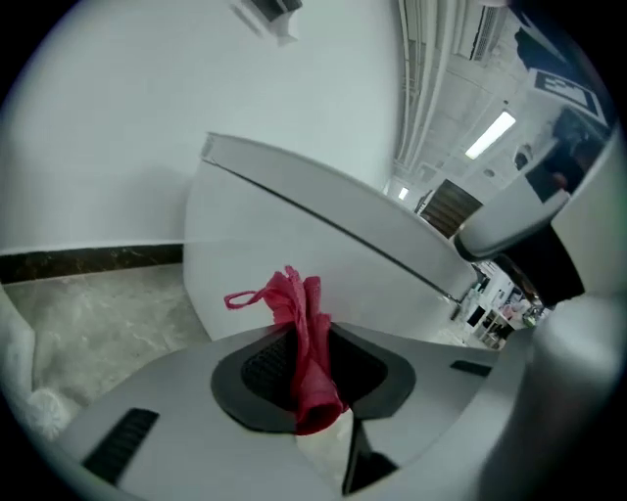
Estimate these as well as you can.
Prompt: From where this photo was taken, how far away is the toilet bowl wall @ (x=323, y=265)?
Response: It's roughly 16.2 centimetres from the lens.

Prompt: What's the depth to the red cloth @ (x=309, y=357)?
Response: 9.2 centimetres, roughly.

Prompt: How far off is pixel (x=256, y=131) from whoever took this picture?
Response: I'd estimate 48.1 centimetres.

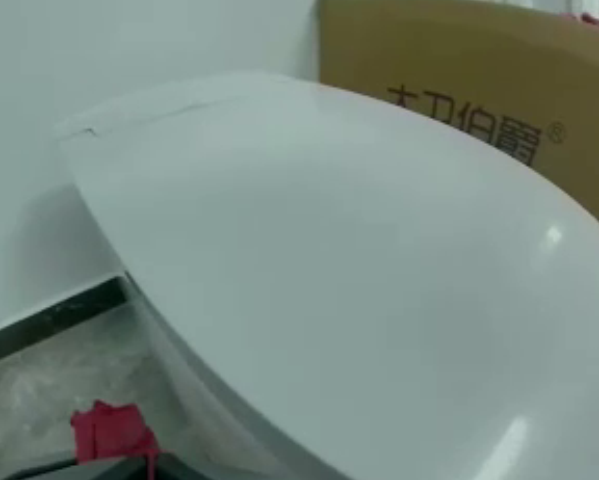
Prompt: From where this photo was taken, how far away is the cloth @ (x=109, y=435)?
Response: It's roughly 14.8 centimetres from the lens.

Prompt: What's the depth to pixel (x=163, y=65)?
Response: 58.9 centimetres, roughly.

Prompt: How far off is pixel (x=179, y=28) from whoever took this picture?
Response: I'd estimate 58.2 centimetres.

